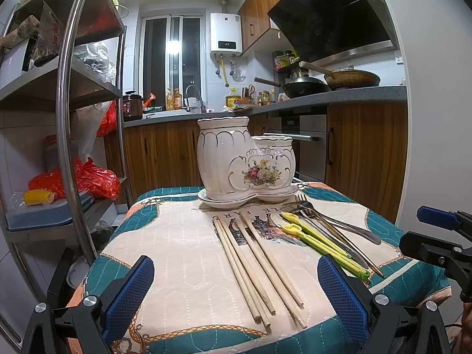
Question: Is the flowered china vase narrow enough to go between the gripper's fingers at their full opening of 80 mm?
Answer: No

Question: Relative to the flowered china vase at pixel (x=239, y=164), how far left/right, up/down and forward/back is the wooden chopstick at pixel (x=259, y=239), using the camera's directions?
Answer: Right: 23 mm; down: 102 mm; back: 66 mm

